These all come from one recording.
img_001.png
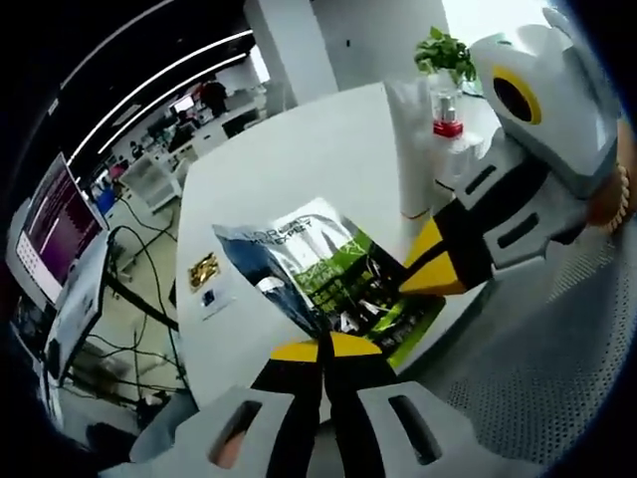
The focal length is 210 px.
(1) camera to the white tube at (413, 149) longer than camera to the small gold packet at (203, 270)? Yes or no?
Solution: No.
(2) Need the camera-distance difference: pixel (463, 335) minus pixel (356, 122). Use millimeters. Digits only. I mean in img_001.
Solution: -420
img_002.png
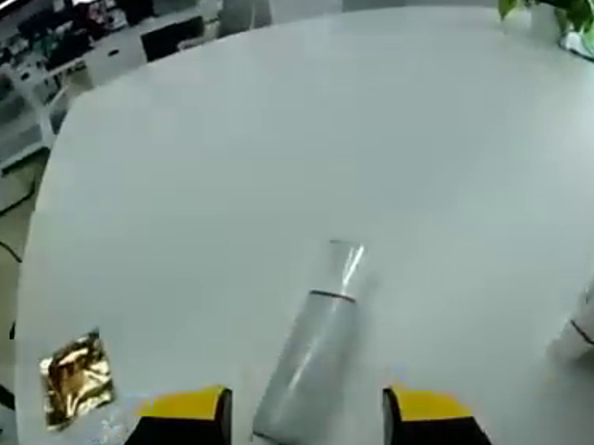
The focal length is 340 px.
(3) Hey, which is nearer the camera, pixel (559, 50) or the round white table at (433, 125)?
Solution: round white table at (433, 125)
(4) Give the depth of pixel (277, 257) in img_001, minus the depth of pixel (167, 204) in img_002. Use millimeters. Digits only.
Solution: -151
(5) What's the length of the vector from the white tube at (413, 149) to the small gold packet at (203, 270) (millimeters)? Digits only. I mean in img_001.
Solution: 345
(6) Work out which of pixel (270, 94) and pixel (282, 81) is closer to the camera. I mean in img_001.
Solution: pixel (270, 94)
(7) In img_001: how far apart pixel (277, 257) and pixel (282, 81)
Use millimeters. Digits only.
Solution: 3193
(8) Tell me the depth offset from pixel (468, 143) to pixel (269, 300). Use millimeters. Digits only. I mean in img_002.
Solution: -106
